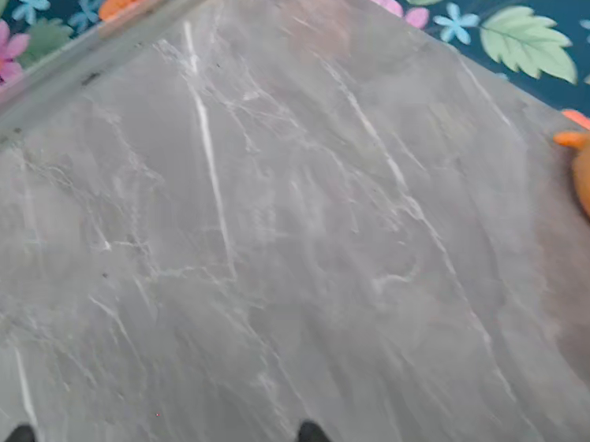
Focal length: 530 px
**In three-dimensional space, how far apart are the point at 239,16 and the point at 537,105?
A. 254 millimeters
B. 162 millimeters**
A. 254 millimeters

**Kindly provide the distance between the point at 233,252 and the point at 182,106.
A. 70 millimeters
B. 106 millimeters
C. 46 millimeters**
B. 106 millimeters

**Compare the depth of the point at 546,391 and the point at 239,16. Which is farther?
A. the point at 546,391
B. the point at 239,16**
B. the point at 239,16

**The point at 182,106 or the point at 537,105: which one is nearer the camera?
A. the point at 537,105
B. the point at 182,106**
B. the point at 182,106

**what's the real distance the point at 421,235 to the point at 1,312
A. 246 millimeters
B. 138 millimeters**
A. 246 millimeters

**Estimate the camera's range to the point at 1,312.
A. 234 millimeters
B. 115 millimeters**
A. 234 millimeters

